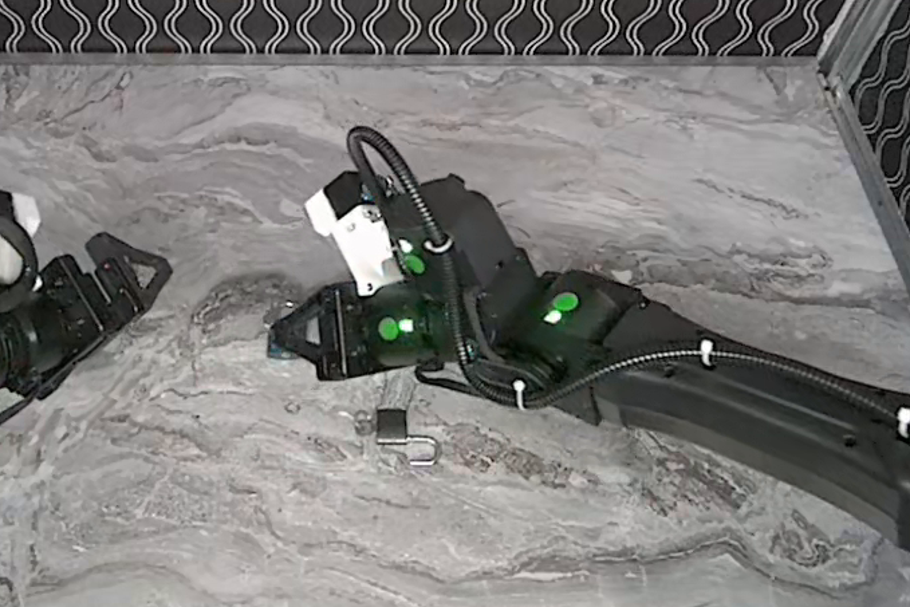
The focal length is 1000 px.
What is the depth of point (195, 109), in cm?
117.6
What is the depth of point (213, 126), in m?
1.163
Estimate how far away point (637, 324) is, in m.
0.579
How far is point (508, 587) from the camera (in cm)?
84.2
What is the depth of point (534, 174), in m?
1.118
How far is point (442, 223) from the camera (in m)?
0.604
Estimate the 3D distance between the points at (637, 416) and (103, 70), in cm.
82.8
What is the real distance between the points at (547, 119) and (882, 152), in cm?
40.2
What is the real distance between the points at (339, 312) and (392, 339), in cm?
4.0
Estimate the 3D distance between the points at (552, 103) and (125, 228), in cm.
52.1
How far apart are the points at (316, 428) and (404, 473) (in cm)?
9.1
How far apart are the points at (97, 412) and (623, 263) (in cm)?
55.5
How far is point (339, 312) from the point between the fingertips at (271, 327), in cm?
10.9
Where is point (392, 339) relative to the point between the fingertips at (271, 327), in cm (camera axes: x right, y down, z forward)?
8.6, -0.8, -10.0
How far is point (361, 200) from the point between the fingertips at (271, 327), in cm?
13.5
